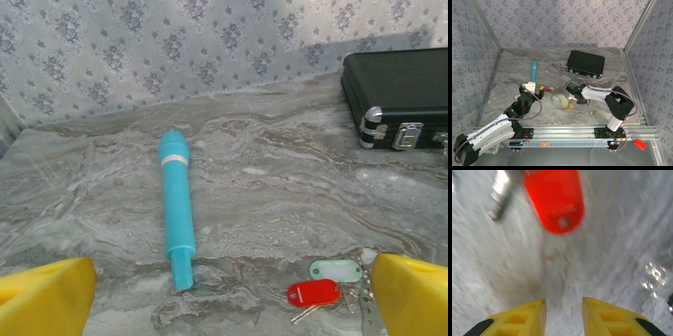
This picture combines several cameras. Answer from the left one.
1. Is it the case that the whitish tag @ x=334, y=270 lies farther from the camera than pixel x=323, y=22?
no
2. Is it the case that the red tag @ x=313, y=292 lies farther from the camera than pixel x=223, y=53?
no
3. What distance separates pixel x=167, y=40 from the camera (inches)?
The camera is 21 in from pixel x=167, y=40.
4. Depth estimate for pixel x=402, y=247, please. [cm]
About 28 cm from the camera.
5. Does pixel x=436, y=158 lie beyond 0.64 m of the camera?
no
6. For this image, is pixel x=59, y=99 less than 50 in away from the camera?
yes
